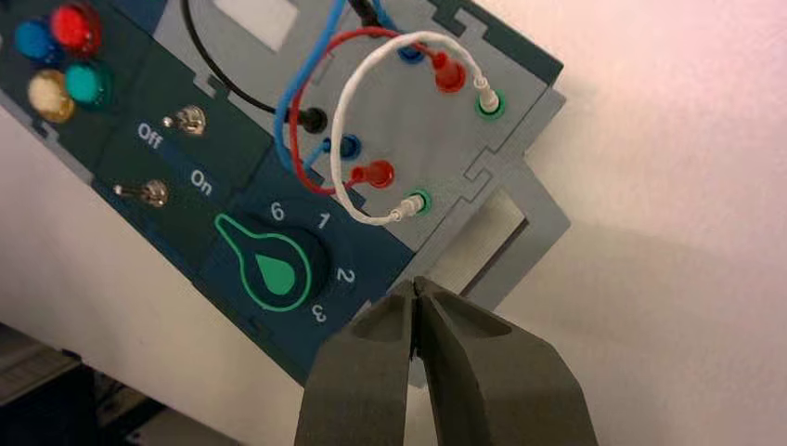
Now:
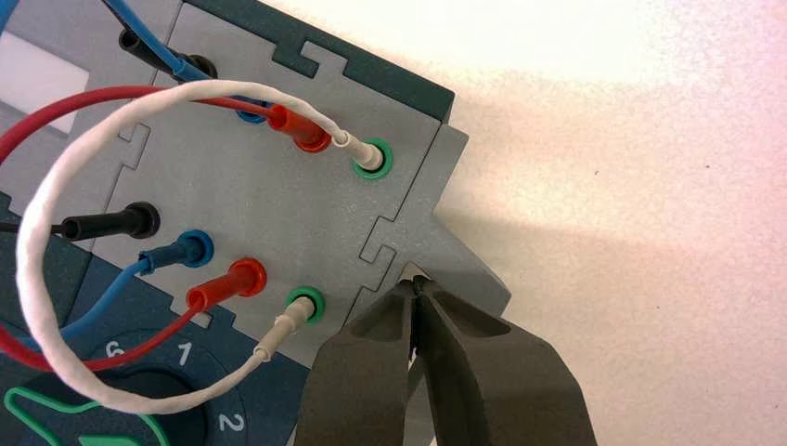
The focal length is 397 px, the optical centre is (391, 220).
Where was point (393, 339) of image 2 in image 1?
on the gripper
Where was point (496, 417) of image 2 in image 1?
on the gripper
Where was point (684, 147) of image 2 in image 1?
out of view
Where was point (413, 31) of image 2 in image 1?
out of view
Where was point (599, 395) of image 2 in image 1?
[753, 81]
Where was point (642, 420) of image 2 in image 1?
out of view
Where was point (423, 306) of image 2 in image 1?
on the gripper
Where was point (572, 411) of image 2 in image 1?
on the gripper
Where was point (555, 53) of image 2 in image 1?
out of view
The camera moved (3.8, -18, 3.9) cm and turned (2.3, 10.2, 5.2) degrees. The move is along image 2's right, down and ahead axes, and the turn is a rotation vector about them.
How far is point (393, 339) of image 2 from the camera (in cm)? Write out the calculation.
Same point in image 1: it moves with the camera, so can't triangulate
Depth: about 8.8 cm
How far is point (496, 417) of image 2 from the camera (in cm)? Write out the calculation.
Same point in image 1: it moves with the camera, so can't triangulate
Depth: about 6.9 cm
